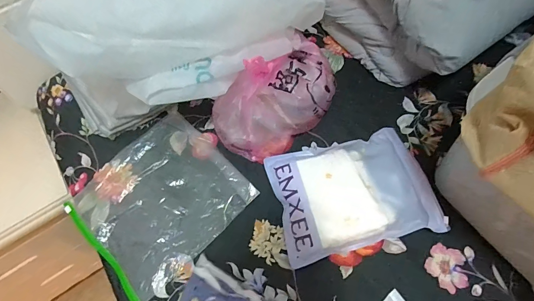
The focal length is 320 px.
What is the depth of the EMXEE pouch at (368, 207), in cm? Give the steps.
Opposite edges: (281, 218), (429, 181)
Real span ≈ 27.4 cm
Span in pixels = √((429 − 281)² + (218 − 181)²) = 153 px
Distance = focal length × real span ÷ span in pixels = 320 × 27.4 ÷ 153 = 57.3 cm
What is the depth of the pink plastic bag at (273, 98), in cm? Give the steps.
Opposite edges: (221, 142), (323, 54)
Real span ≈ 26.0 cm
Span in pixels = √((323 − 221)² + (142 − 54)²) = 135 px
Distance = focal length × real span ÷ span in pixels = 320 × 26.0 ÷ 135 = 61.6 cm
